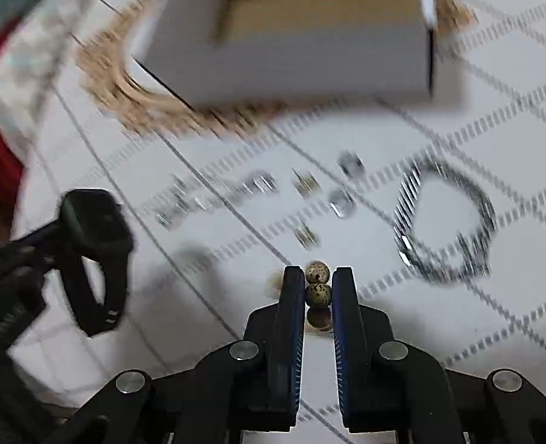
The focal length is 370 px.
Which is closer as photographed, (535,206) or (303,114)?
(535,206)

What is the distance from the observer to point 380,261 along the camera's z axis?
0.203 m

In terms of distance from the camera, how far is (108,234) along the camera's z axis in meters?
0.166

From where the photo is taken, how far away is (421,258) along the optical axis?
0.195m

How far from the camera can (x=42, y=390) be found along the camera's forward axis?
0.289 m

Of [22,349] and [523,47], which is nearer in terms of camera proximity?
[523,47]

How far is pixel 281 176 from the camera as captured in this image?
0.775 ft

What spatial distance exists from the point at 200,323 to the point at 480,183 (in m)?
0.196

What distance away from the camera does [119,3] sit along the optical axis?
1.190 feet

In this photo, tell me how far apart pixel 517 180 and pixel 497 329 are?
87mm

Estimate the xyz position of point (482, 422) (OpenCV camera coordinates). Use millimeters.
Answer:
(39, 41, 57)

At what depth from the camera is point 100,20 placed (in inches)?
14.55

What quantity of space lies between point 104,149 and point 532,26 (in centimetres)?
36.6

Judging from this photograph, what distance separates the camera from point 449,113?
20.3cm

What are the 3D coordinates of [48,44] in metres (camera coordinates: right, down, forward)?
(-0.324, -0.232, 0.403)

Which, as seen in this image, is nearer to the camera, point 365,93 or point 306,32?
point 306,32

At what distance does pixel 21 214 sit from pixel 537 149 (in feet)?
1.539
